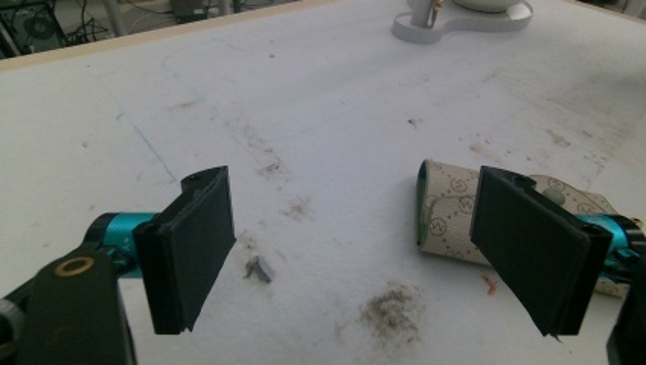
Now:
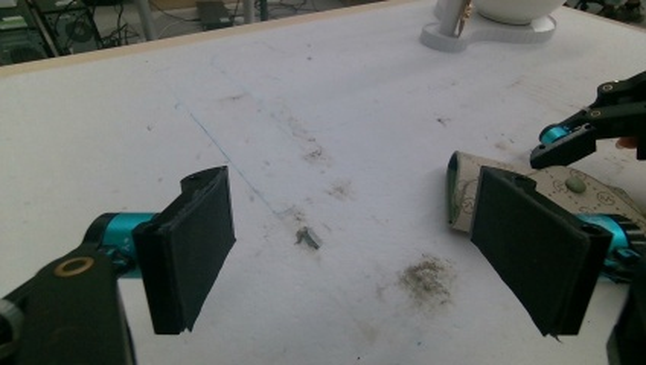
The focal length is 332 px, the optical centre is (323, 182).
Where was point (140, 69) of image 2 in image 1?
[81, 74]
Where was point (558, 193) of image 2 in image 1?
hidden
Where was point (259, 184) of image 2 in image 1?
hidden
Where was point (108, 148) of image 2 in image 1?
[34, 171]
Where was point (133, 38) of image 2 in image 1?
[101, 34]
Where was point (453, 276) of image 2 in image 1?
[421, 306]
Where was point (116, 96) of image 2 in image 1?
[49, 108]
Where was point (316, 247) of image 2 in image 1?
[267, 280]
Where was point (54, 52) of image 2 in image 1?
[14, 51]
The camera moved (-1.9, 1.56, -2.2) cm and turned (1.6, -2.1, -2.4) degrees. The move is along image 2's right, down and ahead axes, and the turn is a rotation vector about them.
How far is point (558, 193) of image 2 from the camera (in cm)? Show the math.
In image 1: hidden, so can't triangulate
Depth by eye ≈ 18.1 cm
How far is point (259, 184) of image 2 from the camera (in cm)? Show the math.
In image 1: hidden, so can't triangulate
Depth by eye ≈ 21.2 cm
